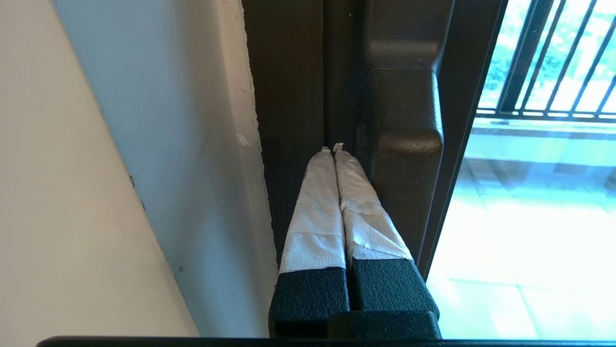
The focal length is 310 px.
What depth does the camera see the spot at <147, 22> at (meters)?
Roughly 0.140m.
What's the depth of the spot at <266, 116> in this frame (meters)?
The depth is 0.214m.
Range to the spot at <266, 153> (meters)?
I'd say 0.230m.
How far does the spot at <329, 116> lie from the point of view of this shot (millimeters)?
203mm or so.
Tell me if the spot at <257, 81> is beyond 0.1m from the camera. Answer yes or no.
Yes
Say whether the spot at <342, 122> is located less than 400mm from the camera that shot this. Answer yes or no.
Yes
